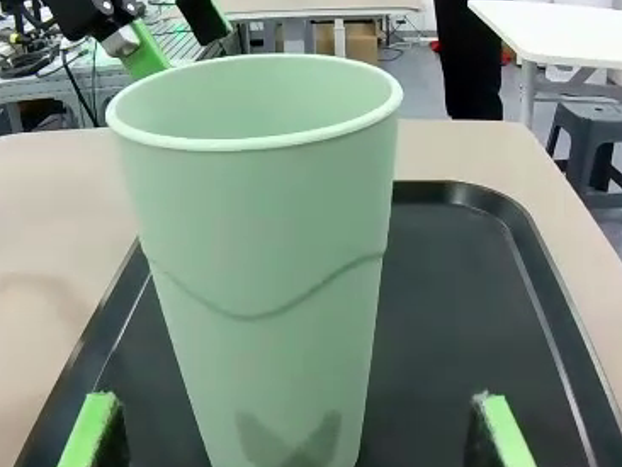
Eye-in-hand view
Estimate depth: the mint tumbler located at (x=264, y=270). Roughly is fine. 6 in
Estimate the real-world distance between the mint tumbler located at (x=264, y=270) and the surface at (x=43, y=119). Roughly is fine. 76 in
Which lies at the greater depth: the surface at (x=298, y=211) or the surface at (x=371, y=311)? the surface at (x=371, y=311)
Which one is less deep in the scene, the surface at (x=29, y=401) or the surface at (x=172, y=36)? the surface at (x=29, y=401)
